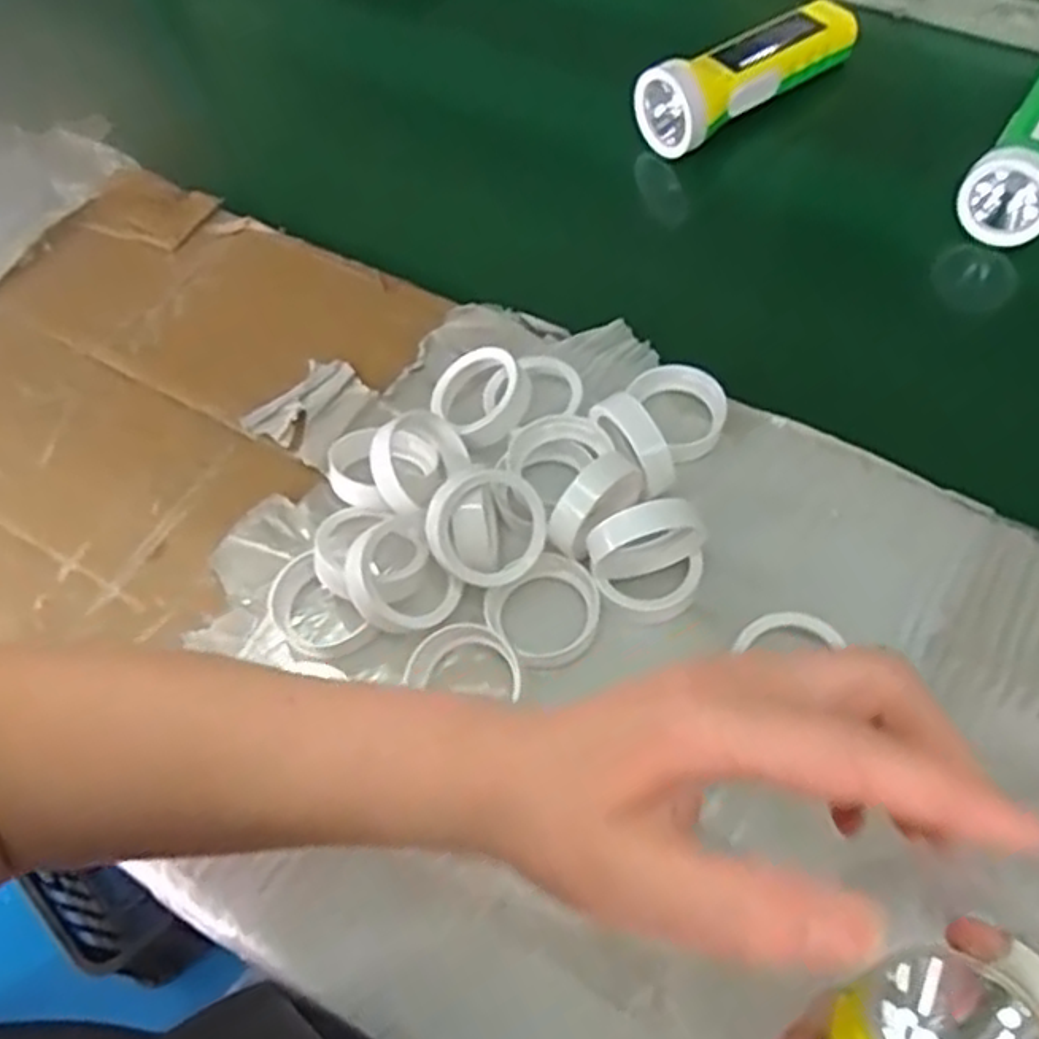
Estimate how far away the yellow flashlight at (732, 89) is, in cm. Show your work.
Opposite edges: (638, 130), (845, 6)
Actual size ≈ 16.3 cm
Size in pixels = √((845 - 638)² + (130 - 6)²) = 241 px
Focal length ≈ 900 px
Depth = focal length · actual size / size in pixels = 900 · 16.3 / 241 = 60.9 cm
